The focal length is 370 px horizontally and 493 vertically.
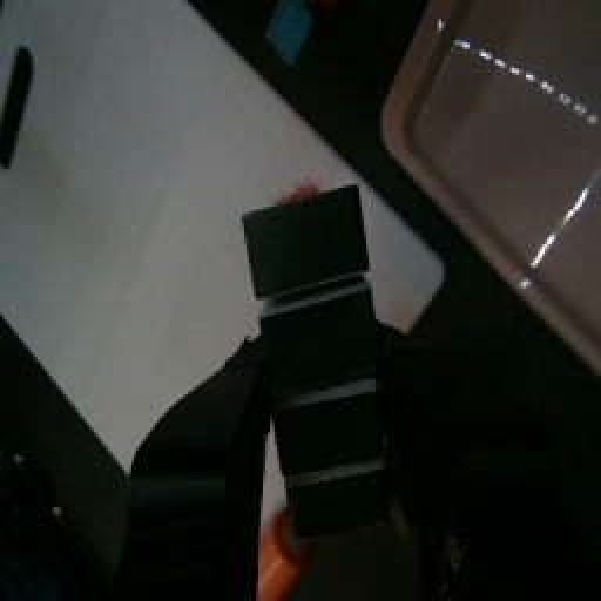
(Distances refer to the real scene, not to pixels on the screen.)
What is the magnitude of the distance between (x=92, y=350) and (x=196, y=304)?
0.395 feet

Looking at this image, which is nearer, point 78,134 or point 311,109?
point 311,109

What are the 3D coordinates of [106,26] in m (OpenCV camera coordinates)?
(-0.151, -0.159, 0.281)

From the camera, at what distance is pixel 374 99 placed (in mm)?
224

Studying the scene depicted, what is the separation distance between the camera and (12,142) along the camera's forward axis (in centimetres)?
32.9

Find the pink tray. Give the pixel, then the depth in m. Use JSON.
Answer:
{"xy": [505, 165], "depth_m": 0.206}

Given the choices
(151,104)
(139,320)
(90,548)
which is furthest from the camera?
(90,548)

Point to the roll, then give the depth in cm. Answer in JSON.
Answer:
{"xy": [318, 353], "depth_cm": 11.2}

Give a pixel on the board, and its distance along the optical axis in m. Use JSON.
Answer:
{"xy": [165, 235], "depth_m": 0.288}

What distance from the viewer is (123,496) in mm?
344

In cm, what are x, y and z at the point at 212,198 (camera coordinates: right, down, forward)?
(-6.7, -5.7, 27.0)

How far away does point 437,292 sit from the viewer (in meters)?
0.228

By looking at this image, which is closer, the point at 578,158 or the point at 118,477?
the point at 578,158

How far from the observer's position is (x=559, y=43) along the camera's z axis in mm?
190

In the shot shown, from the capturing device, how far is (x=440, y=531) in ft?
0.328

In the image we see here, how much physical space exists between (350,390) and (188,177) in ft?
0.689

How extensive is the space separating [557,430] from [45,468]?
45.4 centimetres

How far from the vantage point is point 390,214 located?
23.0 centimetres

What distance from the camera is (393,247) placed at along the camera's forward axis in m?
0.232

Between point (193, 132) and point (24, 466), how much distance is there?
33.0cm
